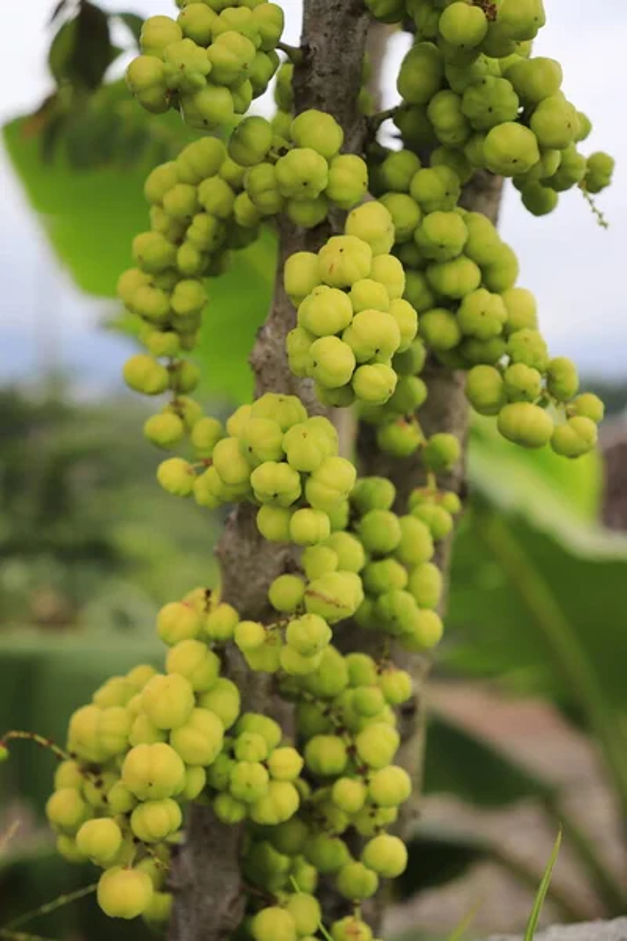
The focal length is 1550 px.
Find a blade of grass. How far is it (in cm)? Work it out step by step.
Location: (543, 891)
Opposite edges: (527, 940), (560, 830)
Size in the image = √((560 - 527)² + (940 - 830)²) = 115 px
True size ≈ 3.8 cm
Depth = focal length × true size / size in the image = 1550 × 3.8 / 115 = 51.2 cm
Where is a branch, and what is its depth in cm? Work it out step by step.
Location: (405, 480)
Opposite edges: (373, 926), (480, 173)
Size in the image = √((480 - 373)² + (926 - 173)²) = 761 px
True size ≈ 32.2 cm
Depth = focal length × true size / size in the image = 1550 × 32.2 / 761 = 65.6 cm
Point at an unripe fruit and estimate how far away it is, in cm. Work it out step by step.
Location: (152, 772)
Opposite edges: (123, 769), (184, 773)
Size in the image = √((184 - 123)² + (773 - 769)²) = 61 px
True size ≈ 2.1 cm
Depth = focal length × true size / size in the image = 1550 × 2.1 / 61 = 53.4 cm
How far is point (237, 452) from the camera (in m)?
0.524
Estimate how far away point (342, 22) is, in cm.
53.5
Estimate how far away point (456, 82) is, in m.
0.524
